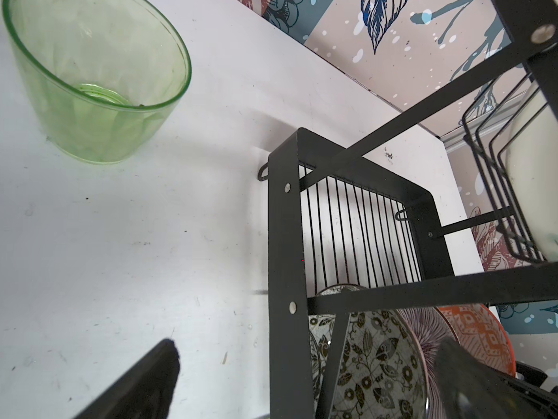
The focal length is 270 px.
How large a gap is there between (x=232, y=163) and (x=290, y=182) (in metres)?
0.080

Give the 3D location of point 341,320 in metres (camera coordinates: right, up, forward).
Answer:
(0.042, -0.067, 0.174)

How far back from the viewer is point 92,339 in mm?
185

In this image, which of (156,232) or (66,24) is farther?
(156,232)

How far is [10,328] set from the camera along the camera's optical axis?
0.549 ft

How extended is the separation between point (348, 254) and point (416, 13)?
0.428 m

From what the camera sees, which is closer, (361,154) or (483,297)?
(483,297)

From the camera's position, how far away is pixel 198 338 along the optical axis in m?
0.219

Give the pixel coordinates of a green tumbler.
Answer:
(92, 77)

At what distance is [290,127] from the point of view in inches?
14.06

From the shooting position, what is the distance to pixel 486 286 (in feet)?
0.356

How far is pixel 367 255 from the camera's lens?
366mm

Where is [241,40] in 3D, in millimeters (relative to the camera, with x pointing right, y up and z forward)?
(-48, 213, 355)

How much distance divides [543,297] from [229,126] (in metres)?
0.283

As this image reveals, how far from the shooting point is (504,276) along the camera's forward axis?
0.103 metres

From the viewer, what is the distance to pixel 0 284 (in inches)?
6.70

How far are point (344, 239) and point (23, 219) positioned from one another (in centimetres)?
29.6

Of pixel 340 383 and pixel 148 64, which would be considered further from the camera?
pixel 340 383
